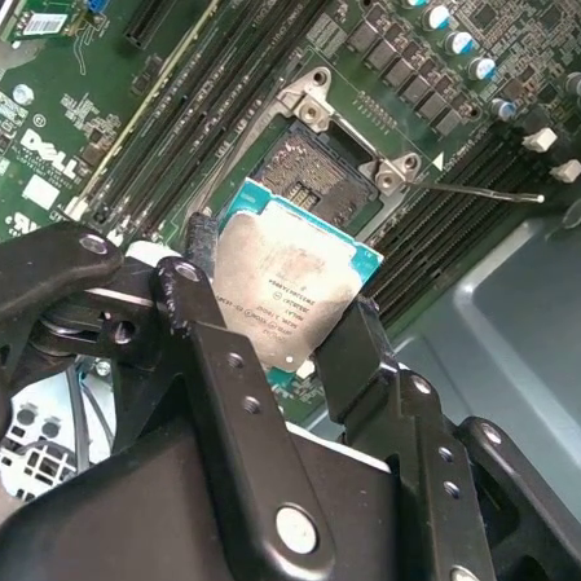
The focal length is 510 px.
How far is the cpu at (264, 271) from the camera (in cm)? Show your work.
True span ≈ 4.3 cm
Endpoints: (217, 235), (334, 325)
Span in the image = √((334 − 217)² + (325 − 235)²) = 148 px
Distance from the camera = focal length × true span ÷ span in the image = 510 × 4.3 ÷ 148 = 14.8 cm
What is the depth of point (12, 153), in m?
0.227
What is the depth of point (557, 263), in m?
0.221
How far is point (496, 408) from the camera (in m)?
0.201
